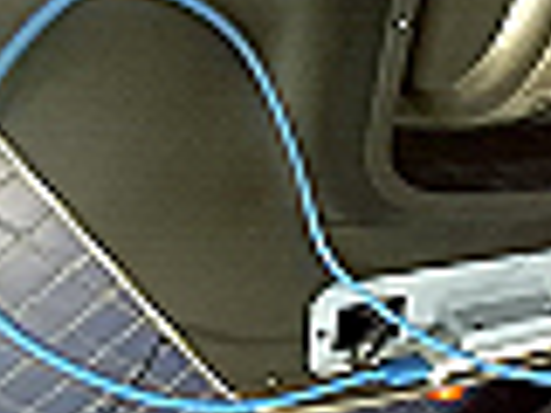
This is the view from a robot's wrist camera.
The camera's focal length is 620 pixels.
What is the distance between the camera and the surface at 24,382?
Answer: 27.0 inches
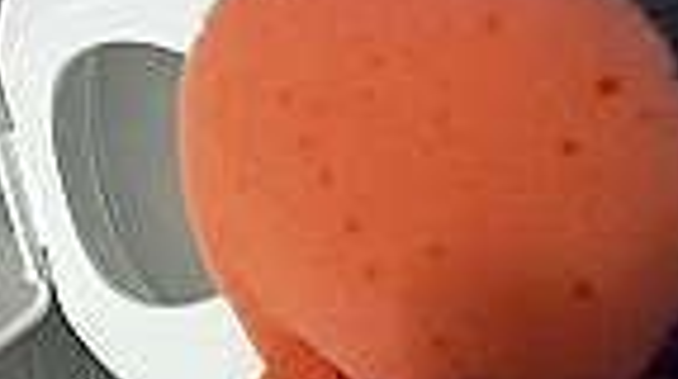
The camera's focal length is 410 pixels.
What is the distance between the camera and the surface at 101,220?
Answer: 17.7 inches
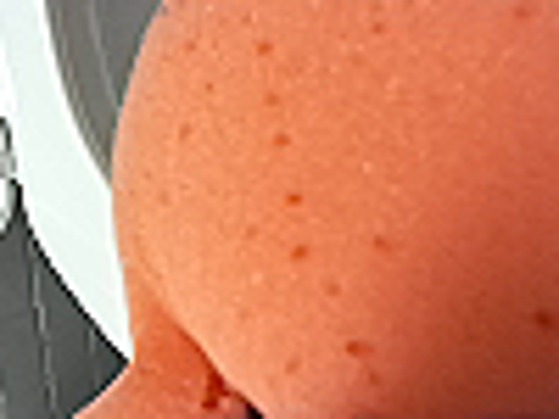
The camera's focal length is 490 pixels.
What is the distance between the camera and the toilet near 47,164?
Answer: 10.4 inches
